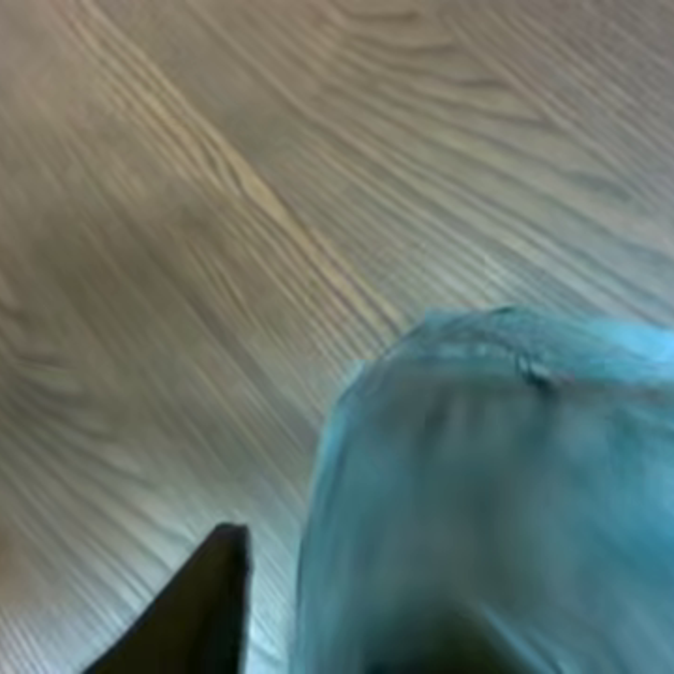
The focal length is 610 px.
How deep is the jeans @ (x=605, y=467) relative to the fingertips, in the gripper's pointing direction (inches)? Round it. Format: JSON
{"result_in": 6}
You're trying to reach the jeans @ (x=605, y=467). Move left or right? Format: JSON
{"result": "right"}
